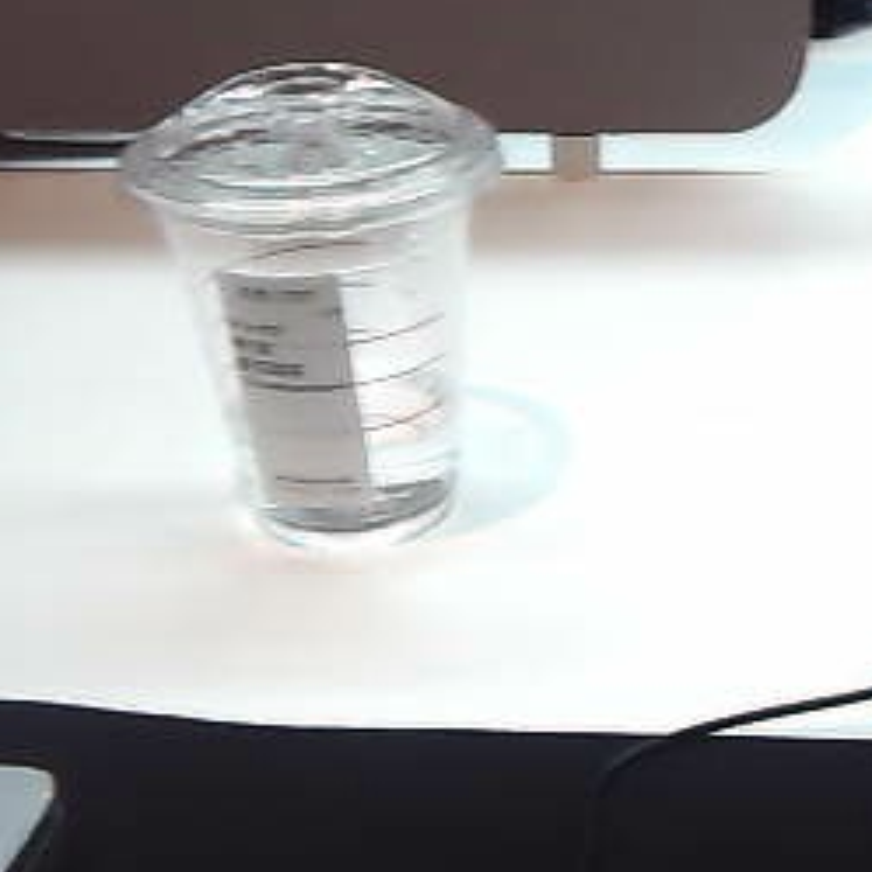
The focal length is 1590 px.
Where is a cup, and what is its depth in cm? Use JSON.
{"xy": [309, 187], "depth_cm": 38.3}
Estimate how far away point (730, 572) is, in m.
0.429
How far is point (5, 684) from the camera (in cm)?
38.9
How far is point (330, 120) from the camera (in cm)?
41.4
